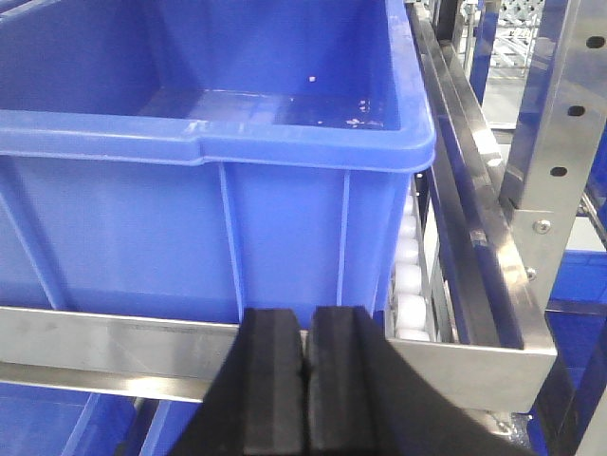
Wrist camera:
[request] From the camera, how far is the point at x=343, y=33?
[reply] 25.1 inches
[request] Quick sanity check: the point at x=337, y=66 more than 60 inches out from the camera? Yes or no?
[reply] No
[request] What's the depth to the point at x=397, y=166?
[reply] 9.1 inches
